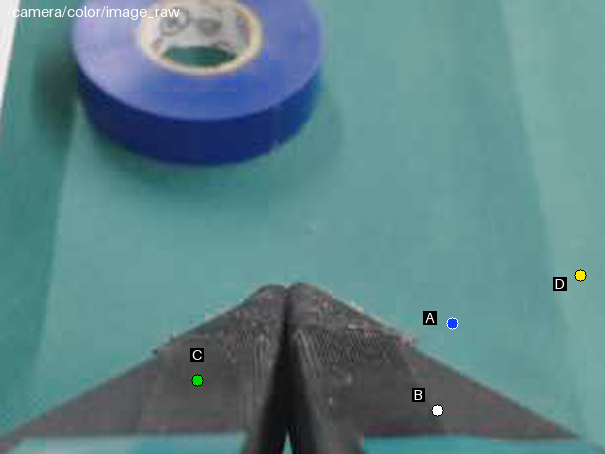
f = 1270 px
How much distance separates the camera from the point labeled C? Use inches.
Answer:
Roughly 4.3 in from the viewpoint.
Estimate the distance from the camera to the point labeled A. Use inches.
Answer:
Around 12.7 in.
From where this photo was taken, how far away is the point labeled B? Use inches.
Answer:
Approximately 4.0 in.
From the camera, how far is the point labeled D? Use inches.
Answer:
13.4 in, roughly.
